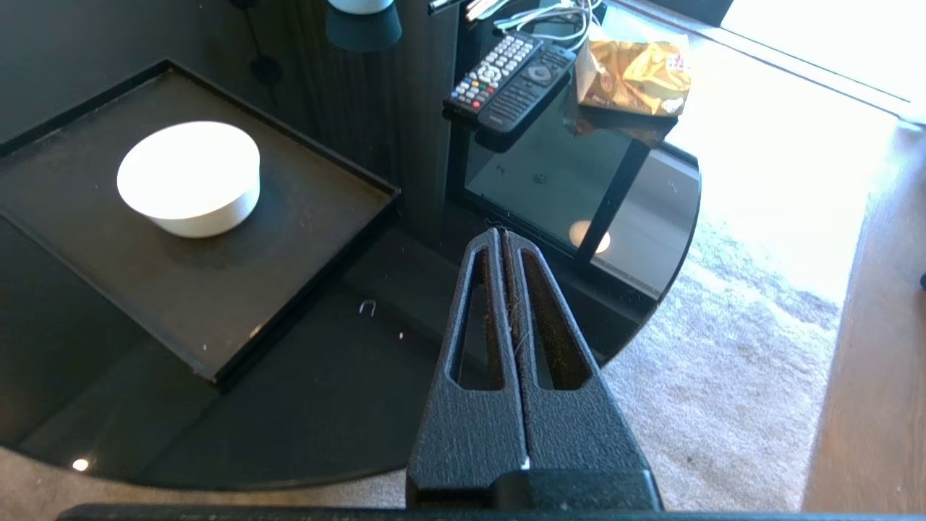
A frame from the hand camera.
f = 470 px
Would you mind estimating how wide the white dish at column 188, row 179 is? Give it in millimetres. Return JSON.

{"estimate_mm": 121}

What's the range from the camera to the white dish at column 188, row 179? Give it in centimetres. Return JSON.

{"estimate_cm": 42.8}

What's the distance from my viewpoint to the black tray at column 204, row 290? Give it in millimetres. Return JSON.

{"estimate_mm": 411}

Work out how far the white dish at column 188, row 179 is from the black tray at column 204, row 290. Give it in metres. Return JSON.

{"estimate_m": 0.106}

